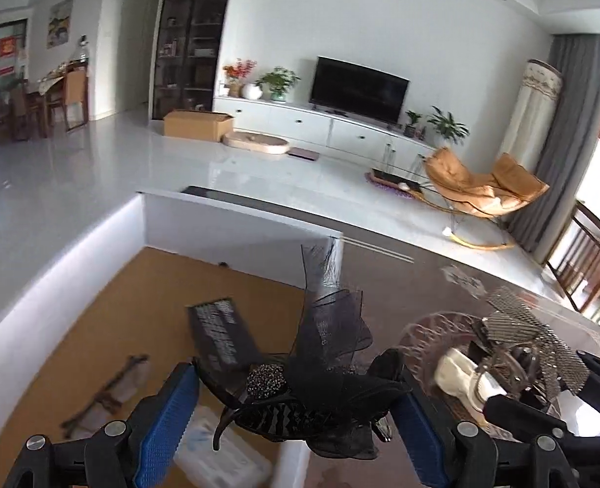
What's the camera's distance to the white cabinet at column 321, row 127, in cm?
About 267.5 cm
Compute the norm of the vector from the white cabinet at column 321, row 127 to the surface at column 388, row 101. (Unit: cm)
About 69.1 cm
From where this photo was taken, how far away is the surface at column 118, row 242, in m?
About 0.382 m
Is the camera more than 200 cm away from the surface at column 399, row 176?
Yes
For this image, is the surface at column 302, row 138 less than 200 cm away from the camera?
No
